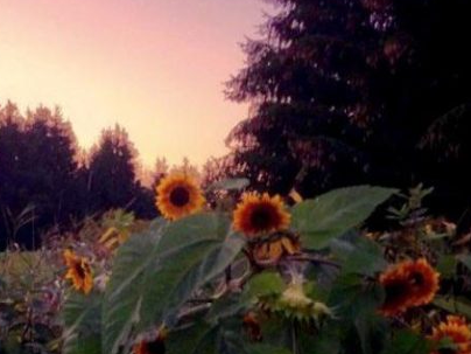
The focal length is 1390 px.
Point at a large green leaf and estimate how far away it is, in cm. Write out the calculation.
Pixel: (163, 273)
Edge pixels: (103, 327), (227, 219)
Apparent size = √((227 − 103)² + (327 − 219)²) = 164 px
Physical size ≈ 36.1 cm
Distance from the camera = focal length × physical size ÷ apparent size = 1390 × 36.1 ÷ 164 = 306.0 cm
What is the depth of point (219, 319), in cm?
312.3
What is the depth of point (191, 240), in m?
3.042
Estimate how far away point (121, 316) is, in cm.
309.6
